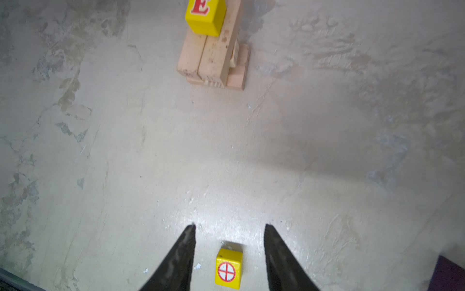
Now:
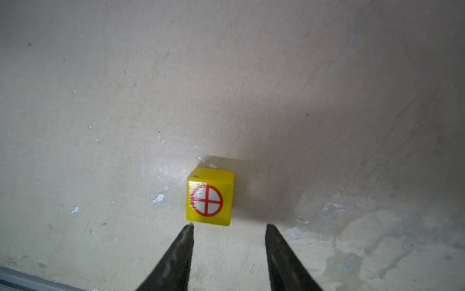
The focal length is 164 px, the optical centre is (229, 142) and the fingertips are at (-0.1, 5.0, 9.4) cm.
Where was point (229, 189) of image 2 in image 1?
[239, 266]
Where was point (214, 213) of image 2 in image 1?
[230, 280]
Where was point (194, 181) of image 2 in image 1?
[220, 258]
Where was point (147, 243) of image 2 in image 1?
out of view
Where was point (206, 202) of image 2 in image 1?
[226, 272]
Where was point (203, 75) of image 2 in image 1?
[225, 197]
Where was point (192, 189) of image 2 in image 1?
[218, 264]
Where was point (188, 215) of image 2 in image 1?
[216, 280]
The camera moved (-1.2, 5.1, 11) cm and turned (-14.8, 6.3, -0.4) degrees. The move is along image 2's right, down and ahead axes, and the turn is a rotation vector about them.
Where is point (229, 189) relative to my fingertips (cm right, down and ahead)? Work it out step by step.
Same point in image 1: (239, 266)
Lens distortion: small, but non-square pixels can throw off triangulation
Depth ≈ 10.1 cm
Right of the camera ≈ 0.0 cm
Down from the camera ≈ 2.7 cm
From the fingertips = (right, down, depth) - fingertips = (0.0, 2.7, 10.1) - (-0.1, 5.0, 9.4) = (0.1, -2.3, 0.7) cm
If I closed now, would that point be between the fingertips? no
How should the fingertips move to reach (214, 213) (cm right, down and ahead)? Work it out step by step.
Same point in image 1: (230, 280)
Lens distortion: small
Corrected for the turn = (230, 280) rotated by (14.8, -6.3, 0.4) degrees = (212, 220)
Shift in y = 220 - 213 = 7 px, too small to triangulate
Depth ≈ 10.5 cm
Right of the camera ≈ -1.0 cm
Down from the camera ≈ 4.2 cm
From the fingertips = (right, down, depth) - fingertips = (-1.0, 4.2, 10.5) - (-0.1, 5.0, 9.4) = (-0.9, -0.8, 1.1) cm
If I closed now, would that point be between the fingertips? maybe
